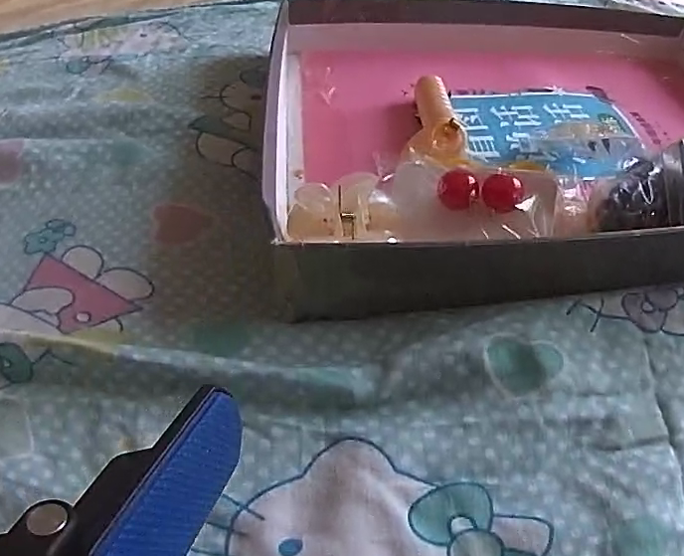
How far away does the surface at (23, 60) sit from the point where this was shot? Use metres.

About 0.387 m from the camera.

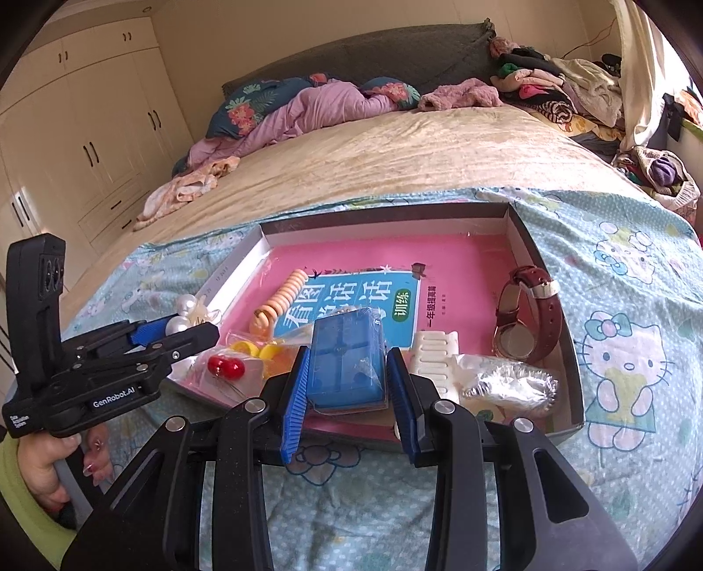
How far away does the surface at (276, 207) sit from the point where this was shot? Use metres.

About 0.465 m from the camera.

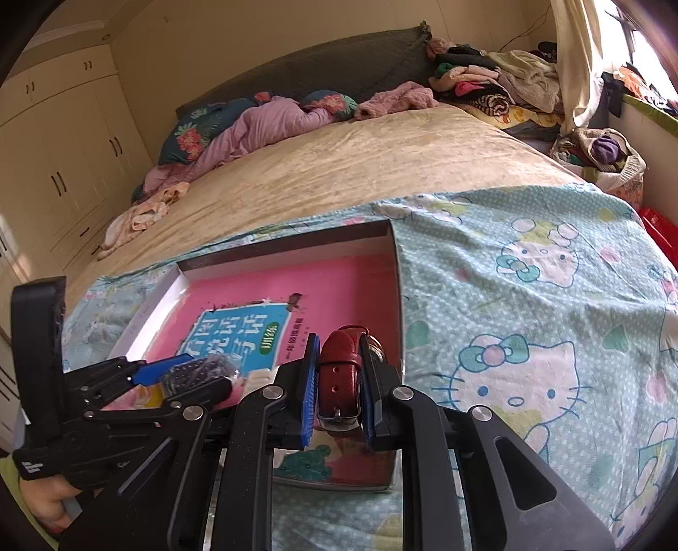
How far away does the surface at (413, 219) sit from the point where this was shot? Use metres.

About 0.292 m from the camera.

